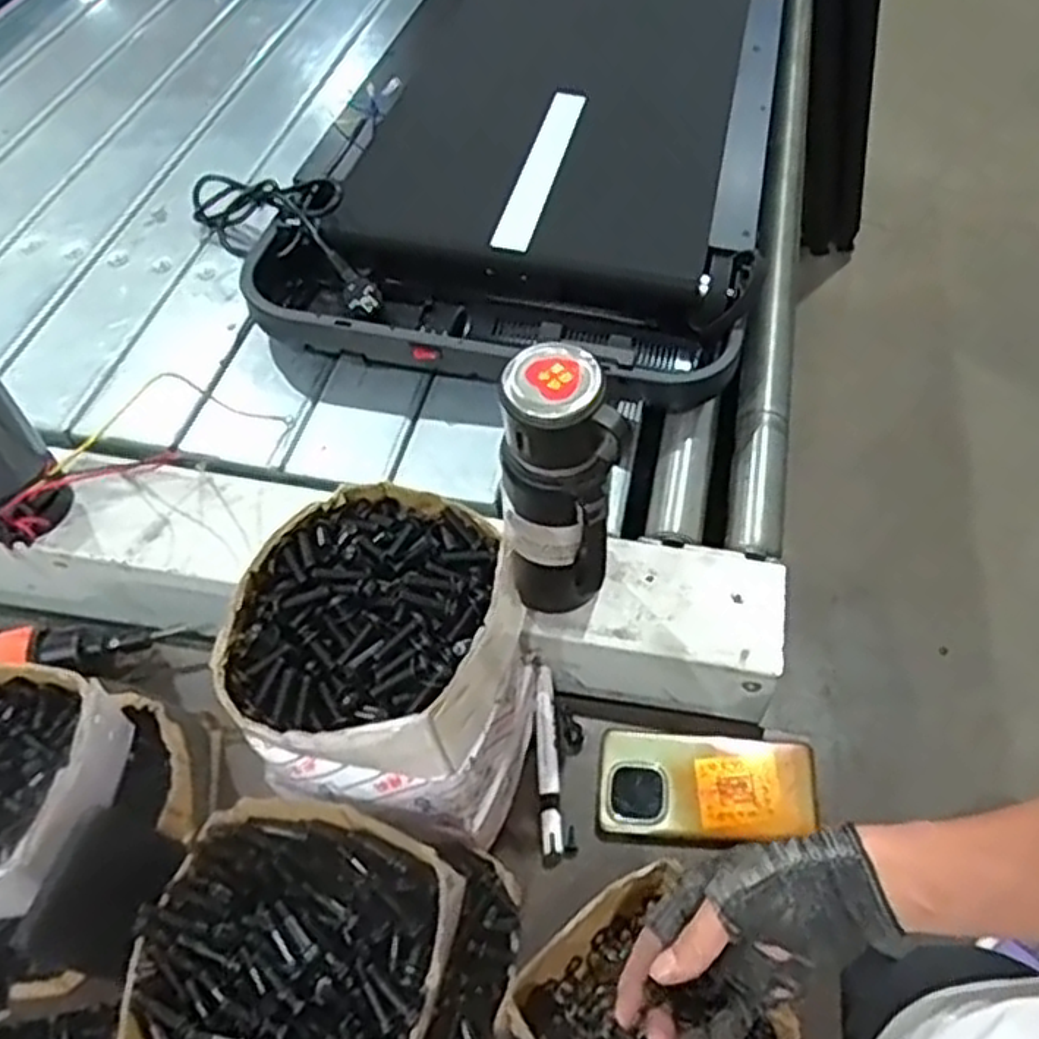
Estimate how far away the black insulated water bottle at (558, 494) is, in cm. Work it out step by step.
Edges: (563, 343), (563, 614)
True size across the line of sight ≈ 19.0 cm
Apparent size = 614 - 343 = 271 px
Focal length ≈ 880 px
Distance = focal length · true size / apparent size = 880 · 19.0 / 271 = 61.7 cm
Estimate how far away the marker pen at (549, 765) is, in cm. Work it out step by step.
Edges: (541, 665), (554, 865)
True size across the line of sight ≈ 15.5 cm
Apparent size = √((554 - 541)² + (865 - 665)²) = 200 px
Distance = focal length · true size / apparent size = 880 · 15.5 / 200 = 68.2 cm
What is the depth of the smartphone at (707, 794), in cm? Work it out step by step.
Edges: (597, 785), (816, 799)
True size across the line of sight ≈ 16.9 cm
Apparent size = √((816 - 597)² + (799 - 785)²) = 219 px
Distance = focal length · true size / apparent size = 880 · 16.9 / 219 = 67.9 cm
